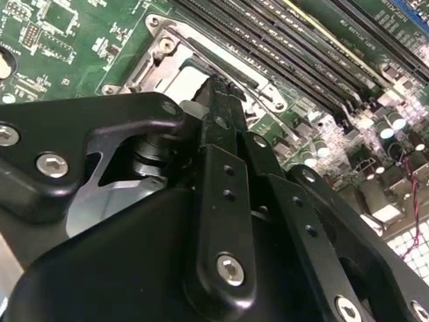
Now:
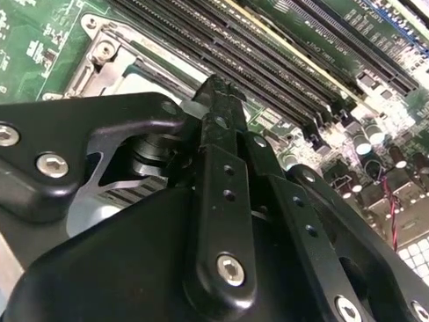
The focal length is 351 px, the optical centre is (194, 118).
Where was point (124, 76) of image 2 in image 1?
[180, 69]
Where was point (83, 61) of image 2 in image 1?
[144, 55]
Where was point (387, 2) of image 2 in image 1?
out of view
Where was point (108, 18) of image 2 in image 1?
[169, 17]
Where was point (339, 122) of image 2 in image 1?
[367, 109]
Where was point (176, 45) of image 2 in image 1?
[228, 41]
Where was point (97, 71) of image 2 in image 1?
[155, 65]
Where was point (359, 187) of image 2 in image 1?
[382, 169]
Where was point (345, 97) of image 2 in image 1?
[371, 87]
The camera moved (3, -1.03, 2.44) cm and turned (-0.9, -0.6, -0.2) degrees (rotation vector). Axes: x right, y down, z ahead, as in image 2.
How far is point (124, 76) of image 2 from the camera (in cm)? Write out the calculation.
In image 1: (180, 69)
Lens distortion: small
Without the rotation = (180, 69) rotated by (0.9, 0.6, 0.2) degrees = (184, 63)
Disparity in x = 184 - 124 = 60 px
Pixels from centre = 184 - 194 = -10 px
Depth = (focal length * move right - pixels from centre * move ahead) / disparity = (351 * 3 - (-10) * 2.44) / 60 = (1053 - (-24.4)) / 60 = 1077.4 / 60 = 18.0 cm
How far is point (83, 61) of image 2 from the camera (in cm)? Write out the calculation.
In image 1: (144, 55)
Lens distortion: small
Without the rotation = (144, 55) rotated by (0.9, 0.6, 0.2) degrees = (148, 49)
Disparity in x = 148 - 83 = 65 px
Pixels from centre = 148 - 194 = -46 px
Depth = (focal length * move right - pixels from centre * move ahead) / disparity = (351 * 3 - (-46) * 2.44) / 65 = (1053 - (-112.24)) / 65 = 1165.24 / 65 = 17.9 cm
